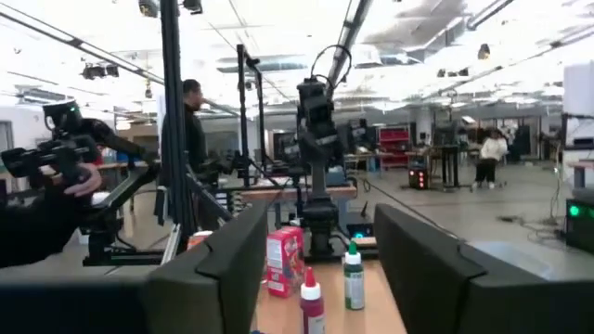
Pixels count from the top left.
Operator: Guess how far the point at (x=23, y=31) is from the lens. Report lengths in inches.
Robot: roughly 141.2 inches
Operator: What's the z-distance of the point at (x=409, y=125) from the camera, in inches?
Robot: roughly 201.4 inches
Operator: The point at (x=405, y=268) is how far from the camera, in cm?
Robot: roughly 8.3 centimeters
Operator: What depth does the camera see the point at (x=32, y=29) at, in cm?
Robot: roughly 355.6 centimeters
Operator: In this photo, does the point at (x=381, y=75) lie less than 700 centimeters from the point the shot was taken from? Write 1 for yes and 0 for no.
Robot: 1
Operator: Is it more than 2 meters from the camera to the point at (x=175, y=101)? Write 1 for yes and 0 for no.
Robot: 0
